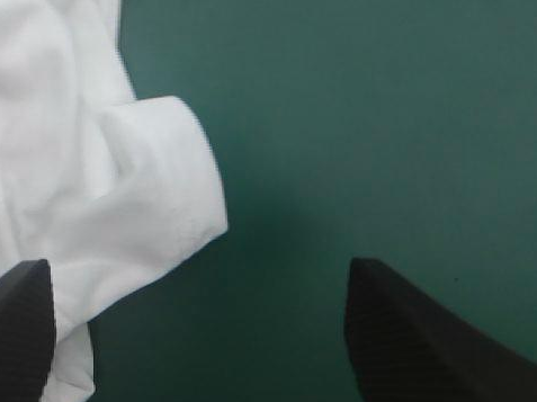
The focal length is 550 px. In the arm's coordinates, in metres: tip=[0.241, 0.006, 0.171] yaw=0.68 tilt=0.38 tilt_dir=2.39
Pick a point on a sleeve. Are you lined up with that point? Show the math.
Sleeve: pixel (157, 179)
Going straight down, the gripper lands at: (204, 246)
Gap right in the image: about -0.016 m
Gap up in the image: about 0.023 m
Image right, in the arm's axes = (cos(yaw), sin(yaw)) = (cos(0.68), sin(0.68)) = (0.778, 0.629)
Image up, in the arm's axes = (-sin(yaw), cos(yaw)) = (-0.629, 0.778)
Move = gap right * image right + gap up * image up = -0.016 * (0.778, 0.629) + 0.023 * (-0.629, 0.778) = (-0.027, 0.008) m
Goal = tip + move = (0.241, 0.006) + (-0.027, 0.008) = (0.214, 0.014) m
Distance to move = sqrt((-0.027)^2 + 0.008^2) = 0.028 m
Lined up (within 0.02 m)? 0.028 >= 0.02, so no
